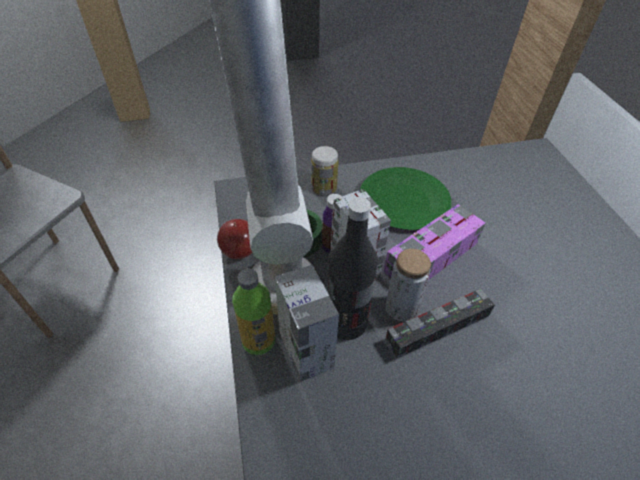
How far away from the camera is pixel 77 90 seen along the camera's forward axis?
118.03 inches

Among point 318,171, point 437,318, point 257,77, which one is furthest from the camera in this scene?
point 318,171

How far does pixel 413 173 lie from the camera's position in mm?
1104

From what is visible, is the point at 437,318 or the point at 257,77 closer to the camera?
the point at 257,77

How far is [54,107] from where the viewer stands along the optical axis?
289.1 cm

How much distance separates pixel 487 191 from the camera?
108.9 centimetres

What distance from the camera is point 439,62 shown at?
345.4cm

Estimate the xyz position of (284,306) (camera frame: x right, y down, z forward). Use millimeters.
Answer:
(-54, 101, 686)

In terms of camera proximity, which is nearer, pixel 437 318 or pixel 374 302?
pixel 437 318

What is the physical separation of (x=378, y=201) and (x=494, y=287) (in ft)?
1.05

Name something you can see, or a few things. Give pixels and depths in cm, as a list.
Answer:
- plate (408,196): 106.7 cm
- bottle (353,272): 67.3 cm

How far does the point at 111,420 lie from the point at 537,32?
238.7cm

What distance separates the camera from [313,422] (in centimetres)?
71.7

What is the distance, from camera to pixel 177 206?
7.759ft

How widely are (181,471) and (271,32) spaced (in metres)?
1.49

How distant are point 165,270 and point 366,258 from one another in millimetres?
1619

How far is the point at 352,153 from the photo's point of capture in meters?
2.69

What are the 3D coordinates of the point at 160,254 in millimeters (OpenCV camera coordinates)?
(-756, 69, 2147)
